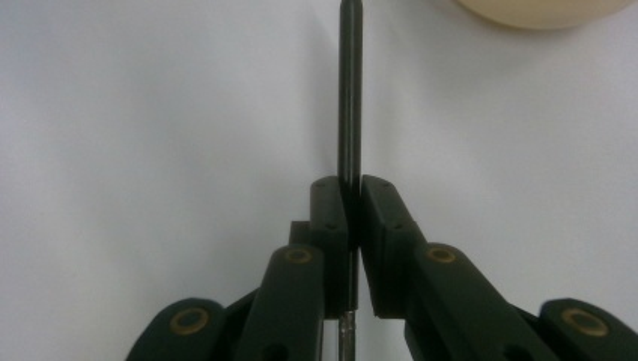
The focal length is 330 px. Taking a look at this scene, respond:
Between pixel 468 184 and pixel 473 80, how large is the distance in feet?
0.142

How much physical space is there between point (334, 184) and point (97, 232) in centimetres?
10.6

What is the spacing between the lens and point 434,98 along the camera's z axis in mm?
135

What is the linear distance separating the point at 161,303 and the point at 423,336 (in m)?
0.112

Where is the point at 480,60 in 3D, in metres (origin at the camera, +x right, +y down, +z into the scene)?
(0.067, -0.050, 0.135)

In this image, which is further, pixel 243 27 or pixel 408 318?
pixel 243 27

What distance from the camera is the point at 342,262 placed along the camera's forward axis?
2.95 inches

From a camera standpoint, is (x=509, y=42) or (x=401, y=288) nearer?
(x=401, y=288)

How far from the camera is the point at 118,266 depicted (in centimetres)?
13.4

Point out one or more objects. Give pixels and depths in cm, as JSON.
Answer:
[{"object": "thin black rod", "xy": [349, 91], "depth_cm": 9.2}]

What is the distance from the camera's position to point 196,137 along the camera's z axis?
135 mm

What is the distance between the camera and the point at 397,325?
0.403 feet

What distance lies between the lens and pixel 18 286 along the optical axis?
13.4 cm

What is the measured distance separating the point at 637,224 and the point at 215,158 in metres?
0.176

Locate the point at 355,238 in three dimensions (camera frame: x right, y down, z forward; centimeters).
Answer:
(1.1, 1.7, 9.4)

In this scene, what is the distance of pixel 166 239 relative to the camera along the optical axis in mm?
134

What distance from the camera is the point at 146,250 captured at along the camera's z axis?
0.441 feet
